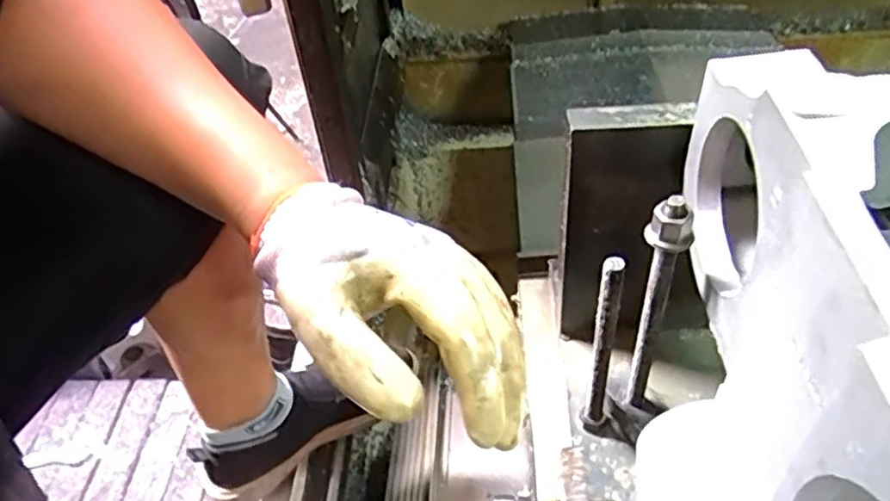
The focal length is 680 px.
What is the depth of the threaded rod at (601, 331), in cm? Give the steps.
Edges: (615, 255), (593, 426)
True size ≈ 14.6 cm
Size in the image = √((615 − 593)² + (426 − 255)²) = 172 px
Distance from the camera = focal length × true size ÷ size in the image = 680 × 14.6 ÷ 172 = 57.7 cm
